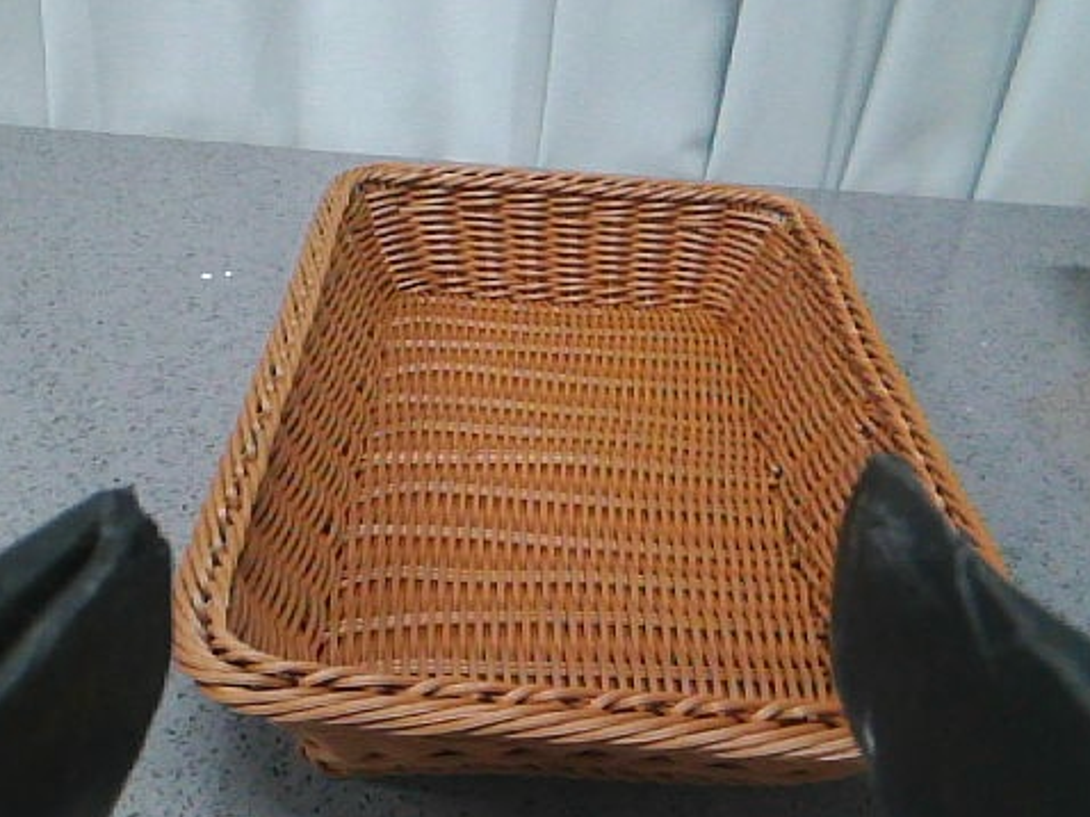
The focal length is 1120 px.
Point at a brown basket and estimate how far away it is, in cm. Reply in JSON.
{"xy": [562, 425], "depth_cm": 48.0}
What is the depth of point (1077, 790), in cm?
7.4
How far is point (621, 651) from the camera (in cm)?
37.3
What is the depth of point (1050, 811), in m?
0.08
